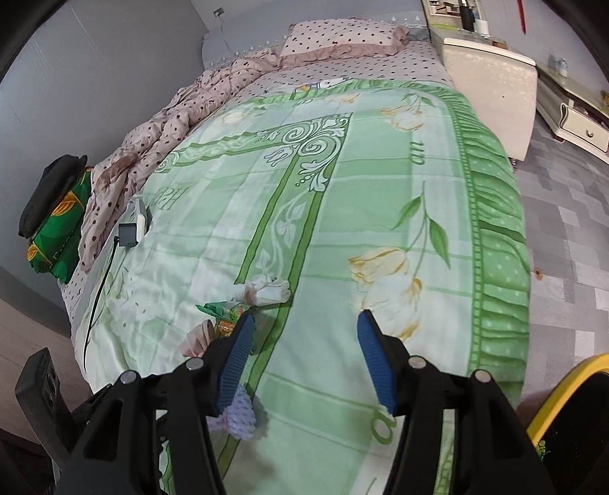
Of point (327, 145) and point (284, 116), which is a longer way from the camera?
point (284, 116)
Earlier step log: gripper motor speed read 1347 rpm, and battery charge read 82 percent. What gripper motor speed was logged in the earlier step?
The logged gripper motor speed was 1347 rpm.
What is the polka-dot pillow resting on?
The bed
If I'm looking through this camera, how far away is the tissue @ (266, 291)? Use cm.
28.2
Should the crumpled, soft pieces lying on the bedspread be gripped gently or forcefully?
Gently
If you stretched a string from point (349, 377) straight to the tissue @ (266, 291), how long would it be? Use cm.
14.2
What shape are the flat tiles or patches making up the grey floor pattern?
Square or rectangular
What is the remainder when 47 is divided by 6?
Five
